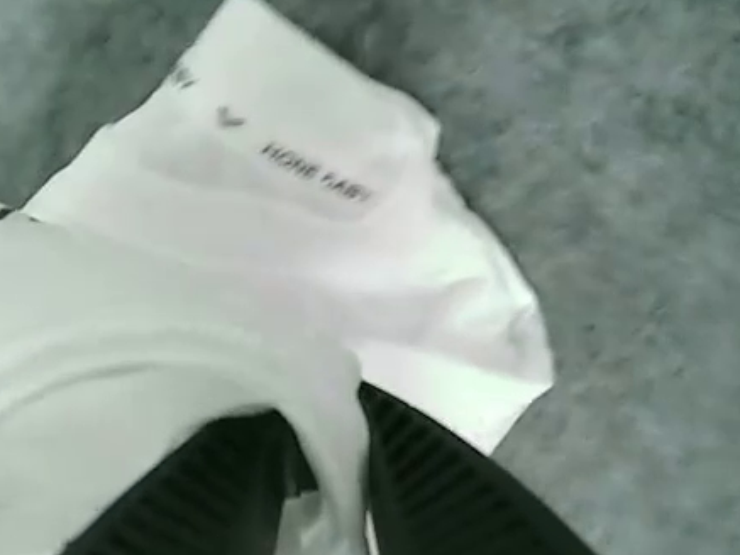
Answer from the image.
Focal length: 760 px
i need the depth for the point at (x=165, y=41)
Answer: About 19.2 cm
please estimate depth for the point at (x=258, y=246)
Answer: About 17.4 cm
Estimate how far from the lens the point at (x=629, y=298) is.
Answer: About 20.3 cm
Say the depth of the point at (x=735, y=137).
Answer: About 19.4 cm
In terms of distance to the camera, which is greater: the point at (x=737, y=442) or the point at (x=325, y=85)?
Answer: The point at (x=737, y=442)
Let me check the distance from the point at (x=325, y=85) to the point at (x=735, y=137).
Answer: About 10.4 cm
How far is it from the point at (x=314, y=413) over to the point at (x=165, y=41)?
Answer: About 11.7 cm
